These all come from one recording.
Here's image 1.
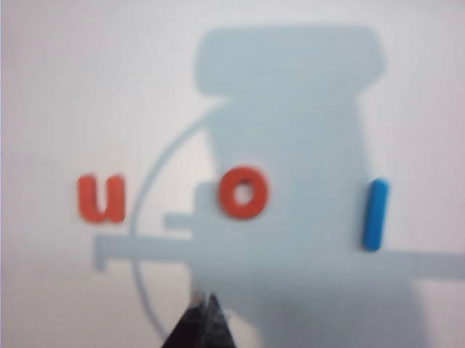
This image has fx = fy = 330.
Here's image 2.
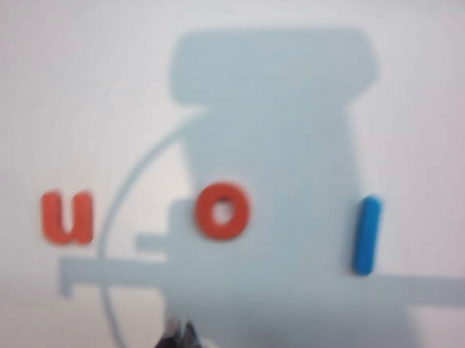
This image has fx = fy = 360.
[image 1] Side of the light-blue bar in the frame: right.
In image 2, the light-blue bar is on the right.
